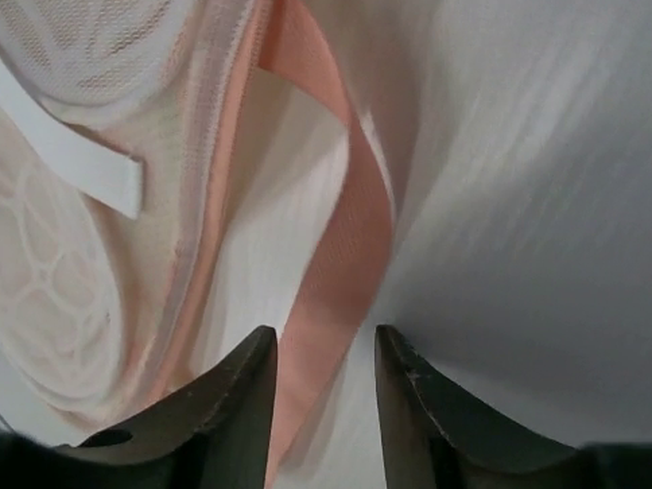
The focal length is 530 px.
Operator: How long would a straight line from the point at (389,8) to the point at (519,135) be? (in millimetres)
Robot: Approximately 41 millimetres.
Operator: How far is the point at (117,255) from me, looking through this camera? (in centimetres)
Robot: Looks like 18.5 centimetres.
